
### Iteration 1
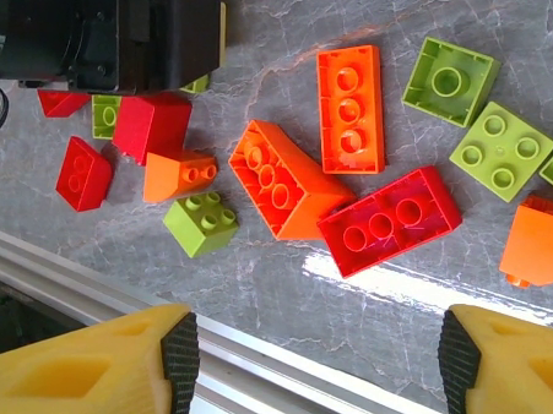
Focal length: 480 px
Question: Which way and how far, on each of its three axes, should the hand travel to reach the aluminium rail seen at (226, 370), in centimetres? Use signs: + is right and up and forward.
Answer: (-6.1, -20.3, +15.2)


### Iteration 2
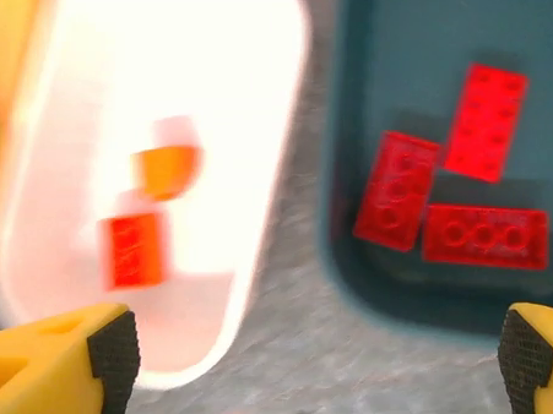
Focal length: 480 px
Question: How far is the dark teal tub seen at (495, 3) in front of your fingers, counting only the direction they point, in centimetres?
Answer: 23.8

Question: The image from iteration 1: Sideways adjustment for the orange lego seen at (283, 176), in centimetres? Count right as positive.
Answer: -1.8


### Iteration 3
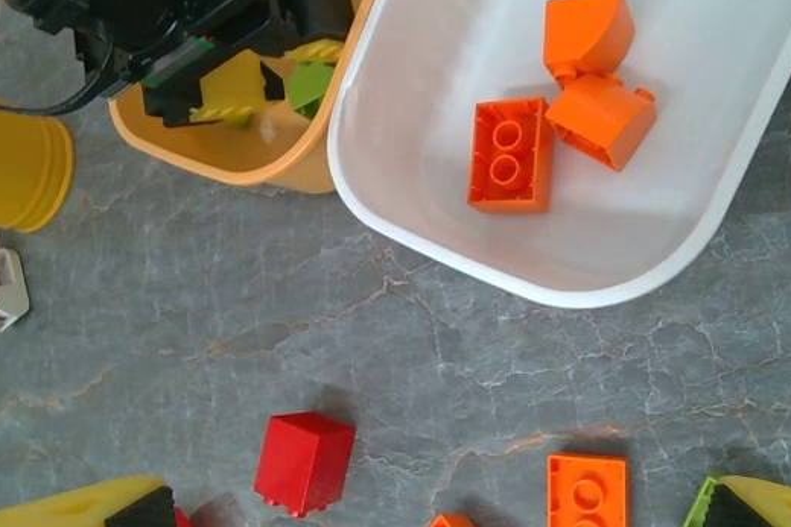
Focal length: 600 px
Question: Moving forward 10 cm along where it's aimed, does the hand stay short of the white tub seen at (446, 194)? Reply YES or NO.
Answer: YES.


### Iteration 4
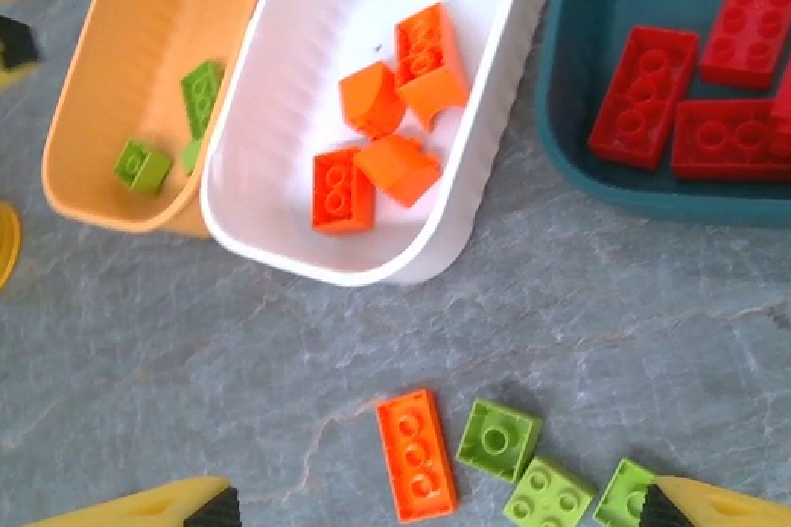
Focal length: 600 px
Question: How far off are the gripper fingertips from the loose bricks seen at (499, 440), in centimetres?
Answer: 20.9

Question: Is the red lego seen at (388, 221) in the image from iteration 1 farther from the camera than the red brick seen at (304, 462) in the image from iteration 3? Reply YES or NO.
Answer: NO.

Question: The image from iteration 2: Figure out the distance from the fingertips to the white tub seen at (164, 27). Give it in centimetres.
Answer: 30.0

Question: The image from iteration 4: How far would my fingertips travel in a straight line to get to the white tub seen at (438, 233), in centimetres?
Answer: 20.2

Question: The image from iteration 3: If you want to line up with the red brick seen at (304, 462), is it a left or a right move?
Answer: left

